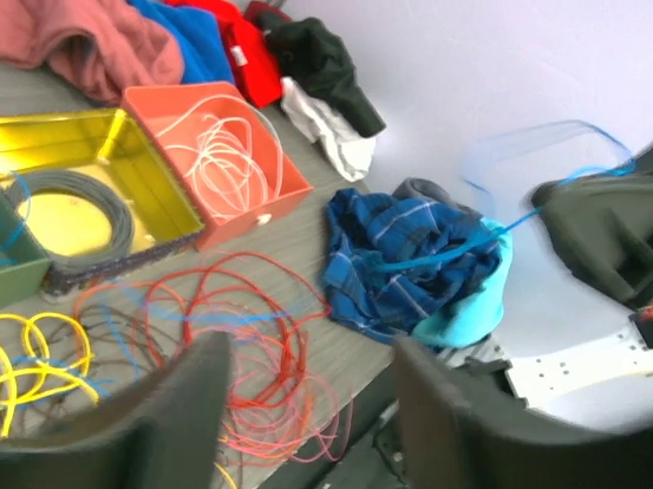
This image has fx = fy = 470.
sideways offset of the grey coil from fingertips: left: 26.0 cm
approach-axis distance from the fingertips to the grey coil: 29.6 cm
